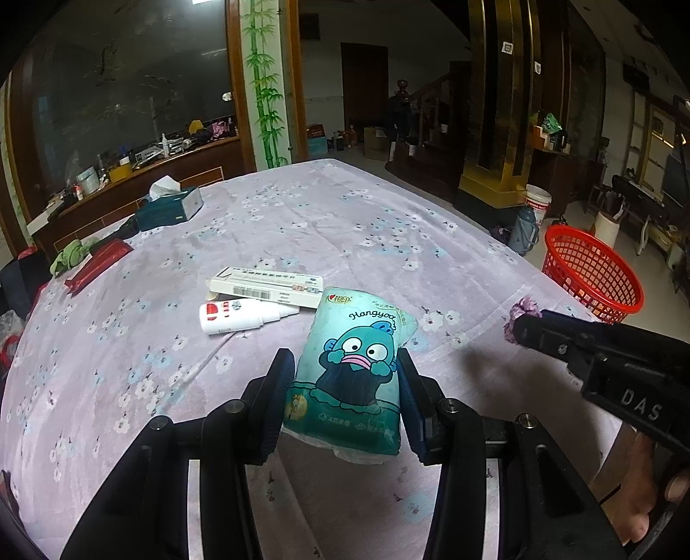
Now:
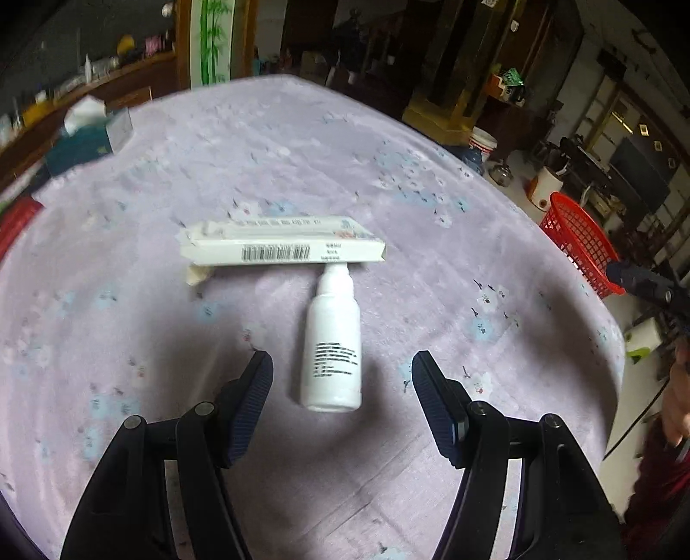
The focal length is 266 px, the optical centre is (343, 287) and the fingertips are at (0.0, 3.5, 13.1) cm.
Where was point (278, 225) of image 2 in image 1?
[265, 276]
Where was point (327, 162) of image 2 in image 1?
[332, 230]
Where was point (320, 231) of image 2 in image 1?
[284, 284]
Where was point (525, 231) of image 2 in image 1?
[502, 266]
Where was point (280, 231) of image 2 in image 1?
[261, 280]
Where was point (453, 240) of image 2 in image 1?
[414, 278]
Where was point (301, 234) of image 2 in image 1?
[270, 284]
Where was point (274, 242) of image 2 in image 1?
[250, 286]
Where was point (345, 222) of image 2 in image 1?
[312, 278]
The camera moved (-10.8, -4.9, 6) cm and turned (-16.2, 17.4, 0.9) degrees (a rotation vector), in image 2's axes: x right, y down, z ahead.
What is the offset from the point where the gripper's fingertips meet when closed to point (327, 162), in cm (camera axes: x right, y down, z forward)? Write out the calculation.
In image 1: (332, 230)
Lens distortion: small
With the camera's turn undone = (332, 230) rotated by (16.2, -17.4, -0.9) degrees = (239, 137)
Shift in x = 239 - 327 = -88 px
Pixels from centre = 239 - 343 = -104 px
Depth = (focal length * move right - pixels from centre * move ahead) / shift = (266 * (-10.8) - (-104) * 6) / (-88) = (-2872.8 - (-624)) / (-88) = -2248.8 / (-88) = 25.6 cm
Right of the camera: about -1.7 cm
Down from the camera: about -13.0 cm
Offset = (right, down, depth) - fingertips = (-1.7, -13.0, 25.6) - (0.0, 3.5, 13.1) = (-1.7, -16.5, 12.5) cm
Would the fingertips close on that exact spot? no
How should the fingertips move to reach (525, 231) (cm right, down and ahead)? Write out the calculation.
In image 1: (502, 266)
Lens distortion: too large to triangulate
Depth by eye: about 25.2 cm
Right of the camera: about 21.2 cm
Down from the camera: about -6.5 cm
Offset = (right, down, depth) - fingertips = (21.2, -6.5, 25.2) - (0.0, 3.5, 13.1) = (21.2, -10.0, 12.1) cm
Would the fingertips close on that exact spot? no
